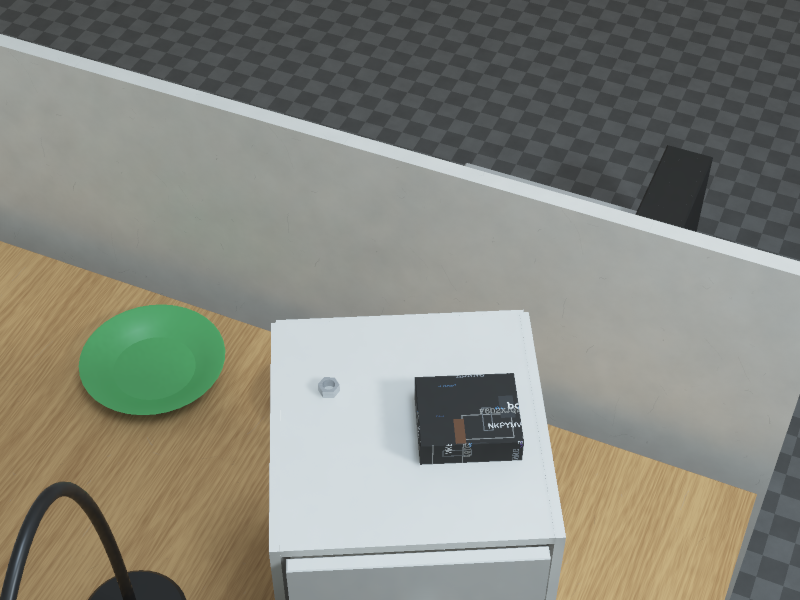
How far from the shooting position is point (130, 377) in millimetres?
1681

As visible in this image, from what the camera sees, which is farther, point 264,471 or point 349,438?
point 264,471

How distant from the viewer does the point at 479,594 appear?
42.62 inches

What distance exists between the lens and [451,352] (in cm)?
118.0

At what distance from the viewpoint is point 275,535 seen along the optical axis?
3.450ft

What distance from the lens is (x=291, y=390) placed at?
3.777 ft

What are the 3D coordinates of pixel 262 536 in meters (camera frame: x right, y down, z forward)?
(-0.155, 0.267, 1.528)

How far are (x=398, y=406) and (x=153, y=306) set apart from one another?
68.0cm

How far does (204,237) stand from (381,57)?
2.04m

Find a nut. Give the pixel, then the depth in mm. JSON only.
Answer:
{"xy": [326, 383], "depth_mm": 1151}

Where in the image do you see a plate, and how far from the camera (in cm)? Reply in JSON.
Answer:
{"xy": [152, 359], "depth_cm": 170.1}

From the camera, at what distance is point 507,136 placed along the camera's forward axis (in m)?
3.46

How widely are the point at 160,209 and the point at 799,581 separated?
1.50m

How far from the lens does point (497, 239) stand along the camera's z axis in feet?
4.98

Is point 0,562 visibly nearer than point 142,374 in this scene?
Yes

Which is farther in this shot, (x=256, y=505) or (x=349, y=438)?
(x=256, y=505)

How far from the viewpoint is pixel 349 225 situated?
5.262ft

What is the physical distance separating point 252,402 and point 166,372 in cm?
11.9

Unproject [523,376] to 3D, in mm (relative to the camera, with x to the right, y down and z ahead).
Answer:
(106, 66, 1162)
